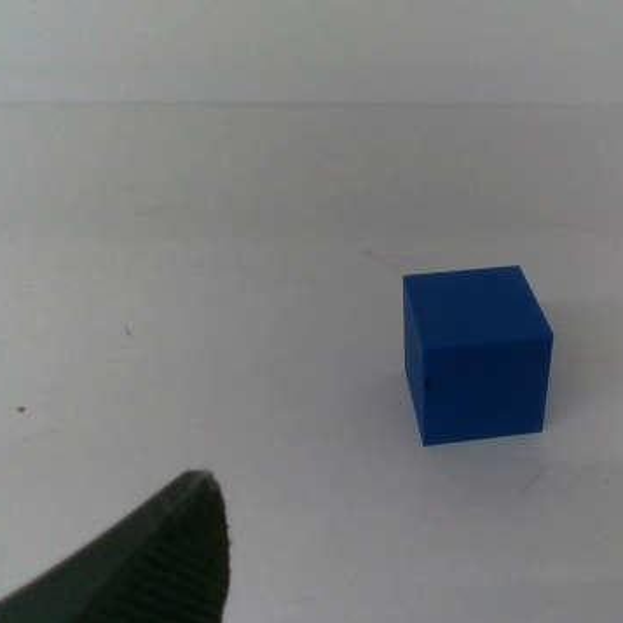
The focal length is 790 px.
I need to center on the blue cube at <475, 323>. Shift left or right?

right

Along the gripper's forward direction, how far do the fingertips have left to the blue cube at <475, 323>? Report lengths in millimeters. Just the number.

176

